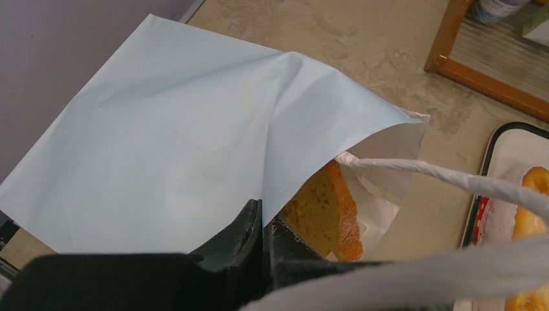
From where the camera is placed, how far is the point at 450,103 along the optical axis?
0.376 m

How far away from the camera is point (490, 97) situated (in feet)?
1.241

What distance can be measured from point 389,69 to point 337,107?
0.930 feet

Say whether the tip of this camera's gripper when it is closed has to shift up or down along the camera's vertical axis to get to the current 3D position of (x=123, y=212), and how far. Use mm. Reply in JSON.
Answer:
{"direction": "down", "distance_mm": 24}

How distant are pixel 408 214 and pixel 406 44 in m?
0.237

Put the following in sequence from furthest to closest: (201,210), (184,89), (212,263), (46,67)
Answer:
(46,67) → (184,89) → (201,210) → (212,263)

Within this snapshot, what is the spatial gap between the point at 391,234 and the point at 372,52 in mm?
245

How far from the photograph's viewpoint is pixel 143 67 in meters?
0.281

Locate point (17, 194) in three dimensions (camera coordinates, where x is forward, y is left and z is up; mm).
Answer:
(253, 239, -33)

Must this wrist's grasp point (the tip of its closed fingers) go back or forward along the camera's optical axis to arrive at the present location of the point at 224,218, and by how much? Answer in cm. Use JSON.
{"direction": "forward", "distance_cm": 7.9}

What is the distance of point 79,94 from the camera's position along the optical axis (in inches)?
10.91

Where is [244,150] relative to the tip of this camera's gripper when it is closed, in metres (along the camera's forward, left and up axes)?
(0.084, 0.021, 0.030)

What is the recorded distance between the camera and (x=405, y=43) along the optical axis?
392mm

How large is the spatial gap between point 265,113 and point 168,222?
125 millimetres

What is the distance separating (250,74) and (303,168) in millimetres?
141

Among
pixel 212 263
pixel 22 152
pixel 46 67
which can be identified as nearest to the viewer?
pixel 212 263

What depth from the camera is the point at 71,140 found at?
265mm

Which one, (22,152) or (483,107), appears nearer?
(22,152)

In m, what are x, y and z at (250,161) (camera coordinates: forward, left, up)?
(0.229, 0.023, -0.002)

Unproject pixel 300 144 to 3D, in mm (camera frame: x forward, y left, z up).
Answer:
(140, -11, 7)

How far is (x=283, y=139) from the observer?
15.0cm

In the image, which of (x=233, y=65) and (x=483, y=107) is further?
(x=483, y=107)

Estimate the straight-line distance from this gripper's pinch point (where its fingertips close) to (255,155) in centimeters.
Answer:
8.5

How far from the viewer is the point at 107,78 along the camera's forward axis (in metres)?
0.281

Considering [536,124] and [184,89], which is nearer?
[184,89]

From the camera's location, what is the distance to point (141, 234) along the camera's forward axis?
0.240 metres

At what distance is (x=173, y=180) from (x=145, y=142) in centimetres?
4.6
